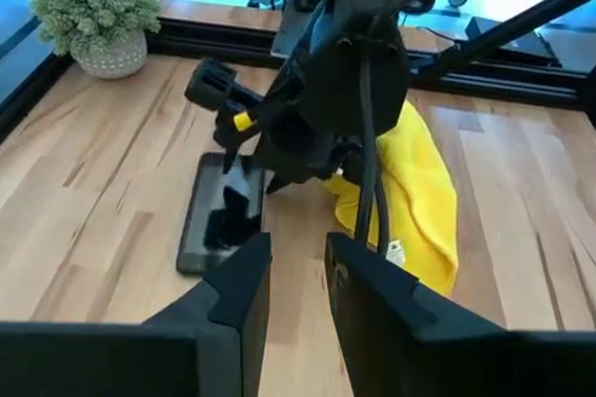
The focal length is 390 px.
Counting only the direction the gripper points, the cloth located at (420,191) is ahead of the jaw tips by 24.9 centimeters.
Counting only the direction the gripper points, the black smartphone located at (202,255) is ahead of the jaw tips by 22.9 centimeters.
Aligning the TCP with the cloth located at (420,191) requires a shift to the right.
